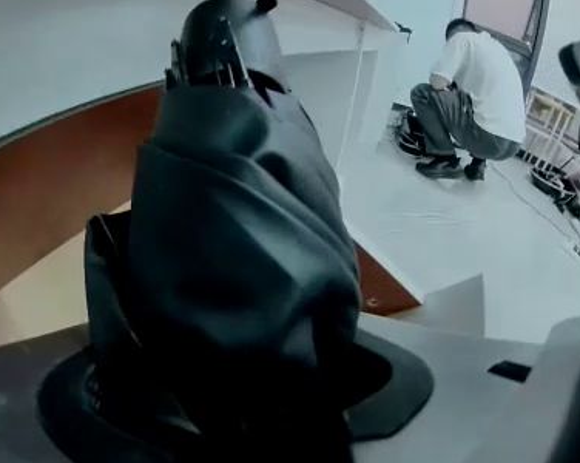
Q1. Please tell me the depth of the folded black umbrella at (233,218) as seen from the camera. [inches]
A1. approximately 2.4 inches

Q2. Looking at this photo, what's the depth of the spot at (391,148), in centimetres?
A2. approximately 163.3 centimetres

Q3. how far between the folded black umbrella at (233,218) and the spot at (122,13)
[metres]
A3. approximately 0.114 metres

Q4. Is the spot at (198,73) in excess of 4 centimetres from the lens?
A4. yes

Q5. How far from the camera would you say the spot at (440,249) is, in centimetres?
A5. approximately 106.9 centimetres

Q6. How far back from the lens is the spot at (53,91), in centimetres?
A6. approximately 5.4 centimetres

